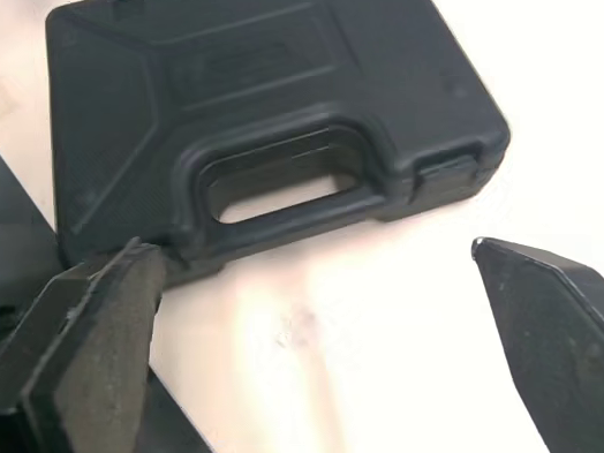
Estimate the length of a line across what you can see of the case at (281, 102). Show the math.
Real size ≈ 21.1 cm
Endpoints: (53, 164), (464, 54)
Size in the image = √((464 − 53)² + (164 − 54)²) = 425 px
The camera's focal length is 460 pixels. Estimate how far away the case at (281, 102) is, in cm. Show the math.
Distance from the camera = focal length × real size ÷ size in the image = 460 × 21.1 ÷ 425 = 22.8 cm
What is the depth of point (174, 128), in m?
0.223
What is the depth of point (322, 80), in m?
0.226
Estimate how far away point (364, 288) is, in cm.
24.4
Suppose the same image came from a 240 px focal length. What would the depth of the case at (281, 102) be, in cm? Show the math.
Distance from the camera = focal length × real size ÷ size in the image = 240 × 21.1 ÷ 425 = 11.9 cm
